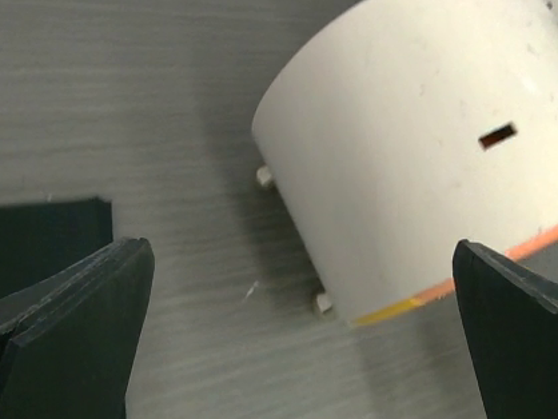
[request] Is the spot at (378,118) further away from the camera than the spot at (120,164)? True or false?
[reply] false
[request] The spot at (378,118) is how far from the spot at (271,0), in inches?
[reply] 13.1 inches
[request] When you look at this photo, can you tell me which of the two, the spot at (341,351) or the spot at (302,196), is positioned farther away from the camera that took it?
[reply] the spot at (341,351)
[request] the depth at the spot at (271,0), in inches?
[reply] 22.3 inches
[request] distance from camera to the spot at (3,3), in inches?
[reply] 18.0 inches
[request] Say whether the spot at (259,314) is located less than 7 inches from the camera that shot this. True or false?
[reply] false
